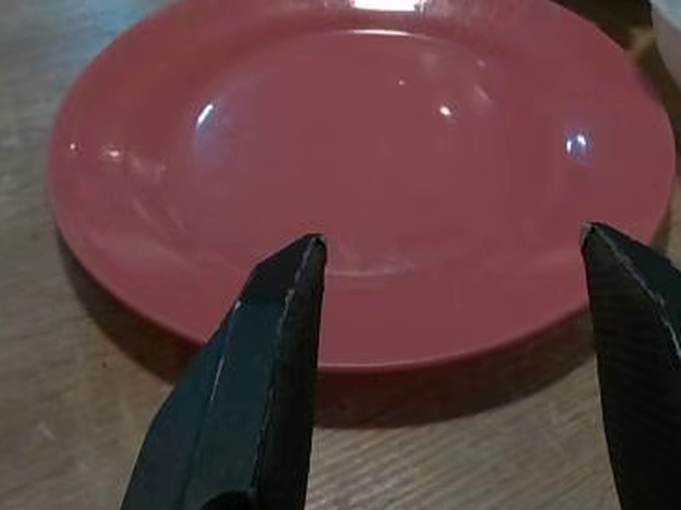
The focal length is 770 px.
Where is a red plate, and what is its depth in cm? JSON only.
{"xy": [431, 118], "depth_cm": 28.6}
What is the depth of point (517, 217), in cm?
24.4
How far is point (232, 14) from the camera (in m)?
0.322
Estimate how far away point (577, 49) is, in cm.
30.6
